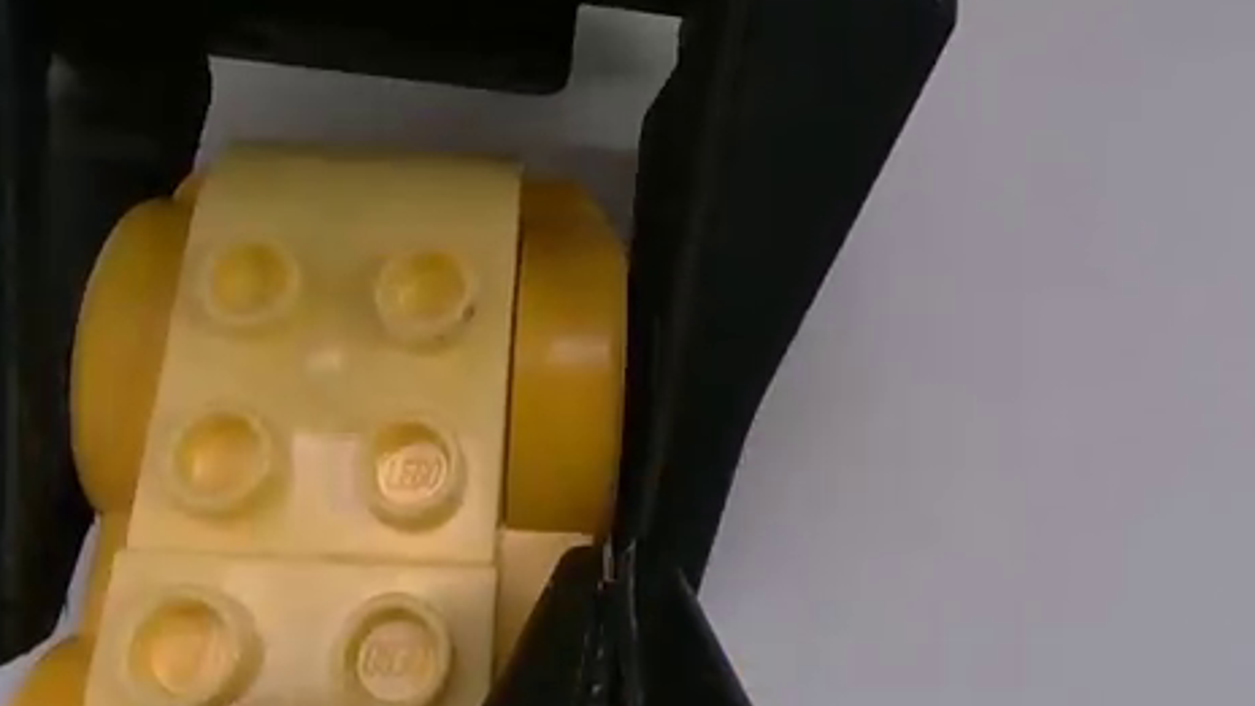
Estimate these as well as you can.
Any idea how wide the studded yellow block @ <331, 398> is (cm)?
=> 3.1 centimetres.
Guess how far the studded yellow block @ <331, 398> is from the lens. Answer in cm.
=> 9.5 centimetres.
